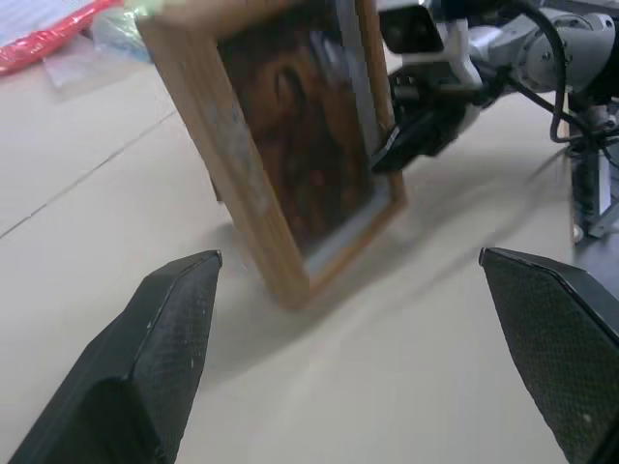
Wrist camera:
(1) Could you check which is nearer to the camera, the spot at pixel [272, 30] or the spot at pixel [115, 344]?
A. the spot at pixel [272, 30] B. the spot at pixel [115, 344]
Solution: B
(2) Tell me the distance from the viewpoint to the spot at pixel [543, 178].
A. 6.8 cm B. 32.3 cm C. 14.8 cm
Solution: B
(3) I'm wondering how far the spot at pixel [583, 319] is from the spot at pixel [543, 178].
A. 30.6 cm B. 8.7 cm C. 57.5 cm D. 16.3 cm
Solution: A
(4) Give the depth of the spot at pixel [304, 49] relative to the camera.
A. 19.1 cm B. 10.0 cm
Solution: A
(5) Given the spot at pixel [555, 181] and the spot at pixel [212, 56], return the one closer to the camera.
A. the spot at pixel [212, 56] B. the spot at pixel [555, 181]
Solution: A
(6) From the camera, how far is the spot at pixel [583, 319]?
A. 6.5 cm B. 9.8 cm
Solution: A
